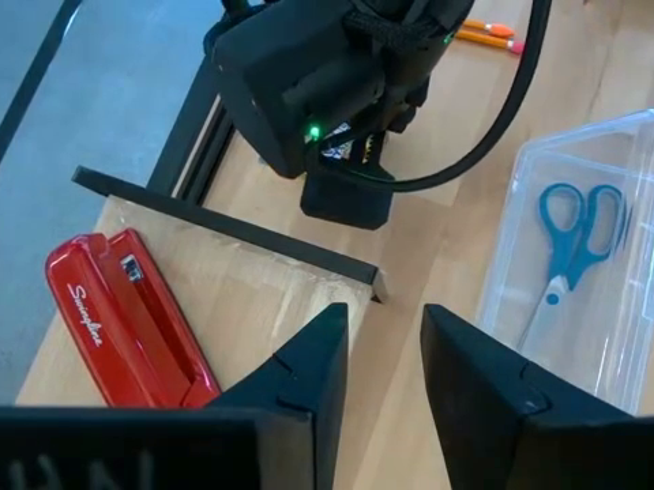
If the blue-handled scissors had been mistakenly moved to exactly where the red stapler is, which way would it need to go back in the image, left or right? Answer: Right.
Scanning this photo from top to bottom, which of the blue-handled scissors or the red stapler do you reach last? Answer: The red stapler.
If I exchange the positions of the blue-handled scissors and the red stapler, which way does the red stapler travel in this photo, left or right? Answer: Right.
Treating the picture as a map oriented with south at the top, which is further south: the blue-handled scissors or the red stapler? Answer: The blue-handled scissors.
